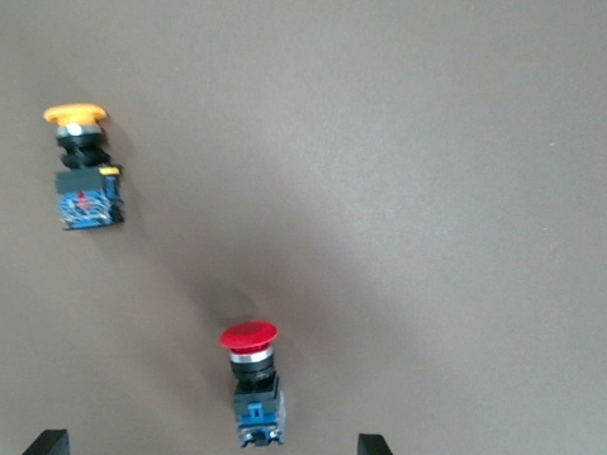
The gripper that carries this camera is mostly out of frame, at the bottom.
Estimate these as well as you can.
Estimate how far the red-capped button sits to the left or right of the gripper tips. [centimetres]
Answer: Looks like 1.1 centimeters to the right.
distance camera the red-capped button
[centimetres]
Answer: It's roughly 31.3 centimeters from the lens.
